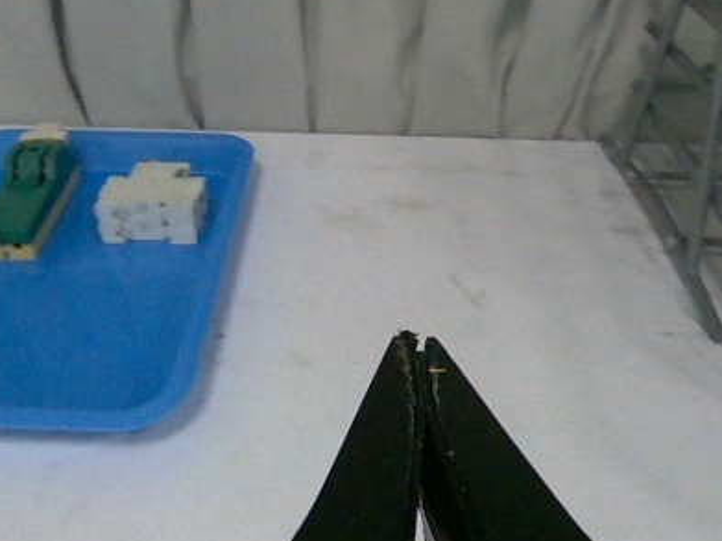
What gripper opening do I need for the white terminal block located at <156, 202>? Use centimetres. Just the number. -> 8.2
Give the depth of the white terminal block located at <156, 202> relative to the camera. Use centimetres. Just the number. -> 55.8
